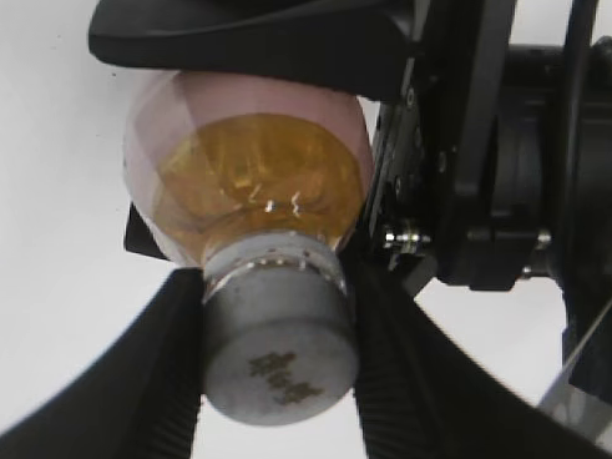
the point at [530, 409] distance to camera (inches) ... 3.0
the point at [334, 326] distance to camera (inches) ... 3.9
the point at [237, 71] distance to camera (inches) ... 4.9
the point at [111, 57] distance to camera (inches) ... 4.9
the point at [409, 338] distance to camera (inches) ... 3.7
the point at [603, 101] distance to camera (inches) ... 5.3
